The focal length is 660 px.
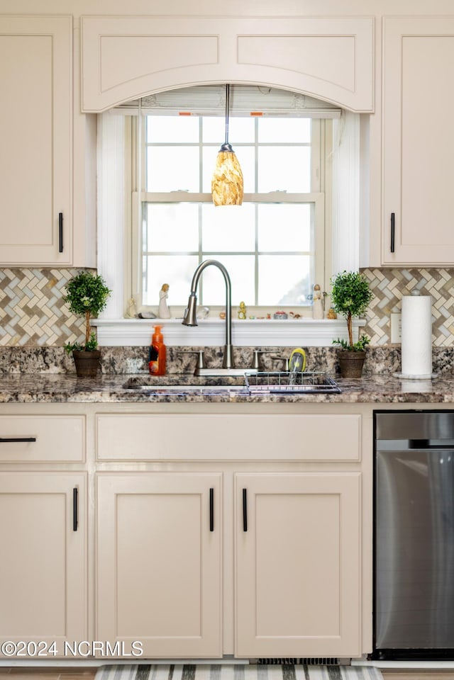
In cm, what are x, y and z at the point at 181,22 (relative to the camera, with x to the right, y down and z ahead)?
(-18, -122, 253)

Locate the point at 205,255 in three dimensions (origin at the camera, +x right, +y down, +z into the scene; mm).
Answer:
(-100, -391, 3037)

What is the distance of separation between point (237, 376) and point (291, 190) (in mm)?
918

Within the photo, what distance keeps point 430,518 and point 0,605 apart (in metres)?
1.50

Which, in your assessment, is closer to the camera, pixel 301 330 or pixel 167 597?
pixel 167 597

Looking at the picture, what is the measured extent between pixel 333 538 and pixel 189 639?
0.60 m

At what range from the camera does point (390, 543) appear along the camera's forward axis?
7.36 feet

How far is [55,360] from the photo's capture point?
288 cm

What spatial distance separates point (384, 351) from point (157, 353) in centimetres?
99

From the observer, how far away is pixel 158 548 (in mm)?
2242

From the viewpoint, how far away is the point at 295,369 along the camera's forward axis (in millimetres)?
2766

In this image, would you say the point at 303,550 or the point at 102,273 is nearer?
the point at 303,550

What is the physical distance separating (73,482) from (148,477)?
26 cm

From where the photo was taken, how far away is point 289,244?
304 cm

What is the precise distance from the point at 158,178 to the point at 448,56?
4.32ft

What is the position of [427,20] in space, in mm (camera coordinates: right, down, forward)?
(774, -1234, 2541)

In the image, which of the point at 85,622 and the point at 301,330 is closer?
the point at 85,622

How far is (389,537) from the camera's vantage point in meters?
2.24

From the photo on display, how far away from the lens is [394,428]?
2234 millimetres

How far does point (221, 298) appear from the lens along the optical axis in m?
3.04

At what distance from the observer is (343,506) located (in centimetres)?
224
